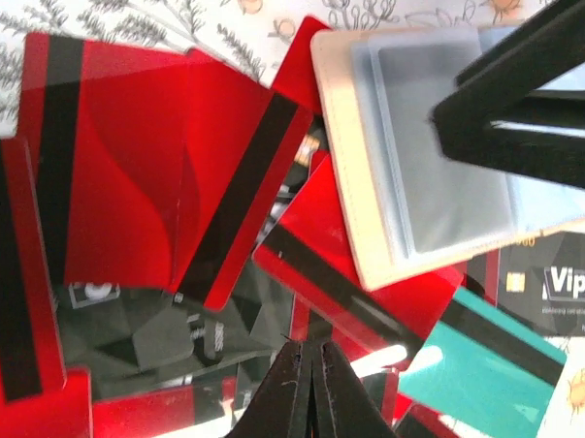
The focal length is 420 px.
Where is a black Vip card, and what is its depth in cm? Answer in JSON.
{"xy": [562, 270], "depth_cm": 21.1}
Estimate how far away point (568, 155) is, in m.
0.096
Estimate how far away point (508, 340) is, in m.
0.199
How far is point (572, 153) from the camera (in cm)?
9.6
